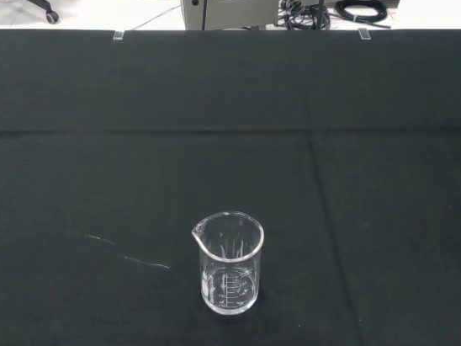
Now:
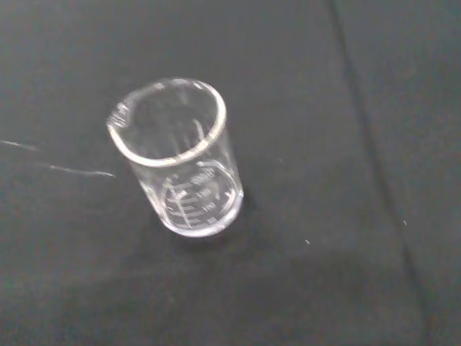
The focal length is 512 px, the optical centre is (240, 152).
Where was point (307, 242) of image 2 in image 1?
[299, 326]
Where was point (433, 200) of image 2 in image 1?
[378, 309]
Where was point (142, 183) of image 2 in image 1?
[204, 272]
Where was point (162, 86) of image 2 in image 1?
[226, 215]
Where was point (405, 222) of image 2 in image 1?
[360, 320]
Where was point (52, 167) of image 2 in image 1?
[126, 257]
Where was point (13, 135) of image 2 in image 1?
[96, 231]
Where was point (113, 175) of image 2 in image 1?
[168, 267]
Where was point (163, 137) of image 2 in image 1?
[218, 246]
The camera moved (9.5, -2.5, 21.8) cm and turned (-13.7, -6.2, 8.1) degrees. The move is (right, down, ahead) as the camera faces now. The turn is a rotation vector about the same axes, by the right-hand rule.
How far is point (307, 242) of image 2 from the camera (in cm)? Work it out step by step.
Match in image 1: (299, 326)
Lens distortion: small
Without the rotation = (299, 326) rotated by (13.7, 6.2, -8.1) degrees = (367, 186)
Parallax in x = 367 - 307 = 60 px
Pixels from centre = 367 - 240 = 127 px
Depth = (focal length * move right - pixels from centre * move ahead) / parallax = (512 * 9.5 - 127 * 21.8) / 60 = (4864 - 2768.6) / 60 = 2095.4 / 60 = 34.9 cm
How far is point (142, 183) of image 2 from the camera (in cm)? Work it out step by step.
Match in image 1: (204, 272)
Lens distortion: small
Without the rotation = (204, 272) rotated by (13.7, 6.2, -8.1) degrees = (268, 148)
Parallax in x = 268 - 142 = 126 px
Pixels from centre = 268 - 240 = 28 px
Depth = (focal length * move right - pixels from centre * move ahead) / parallax = (512 * 9.5 - 28 * 21.8) / 126 = (4864 - 610.4) / 126 = 4253.6 / 126 = 33.8 cm
